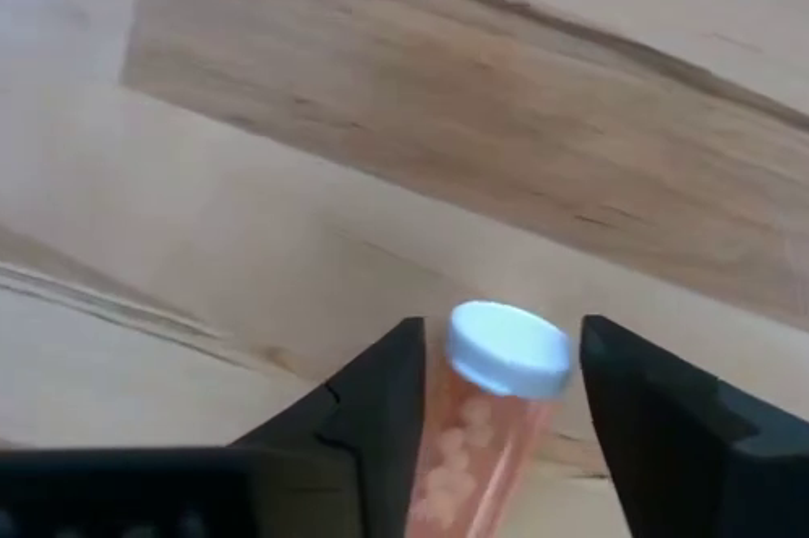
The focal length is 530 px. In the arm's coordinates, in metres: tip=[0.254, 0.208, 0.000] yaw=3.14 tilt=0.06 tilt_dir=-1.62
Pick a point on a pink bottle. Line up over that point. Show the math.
Pink bottle: pixel (477, 425)
Where the gripper would land: (513, 334)
Offset right in the picture ≈ -0.008 m
Offset up in the picture ≈ -0.020 m
Picture right, in the arm's axes = (cos(yaw), sin(yaw)) = (cos(3.14), sin(3.14)) = (-1.000, 0.002)
Picture up, in the arm's axes = (-sin(yaw), cos(yaw)) = (-0.002, -1.000)
Move = offset right * picture right + offset up * picture up = -0.008 * (-1.000, 0.002) + (-0.020) * (-0.002, -1.000) = (0.008, 0.020) m
Goal = tip + move = (0.254, 0.208) + (0.008, 0.020) = (0.262, 0.228) m
Distance to move = sqrt(0.008^2 + 0.020^2) = 0.022 m
Lined up already (within 0.02 m)? 0.022 >= 0.02, so no
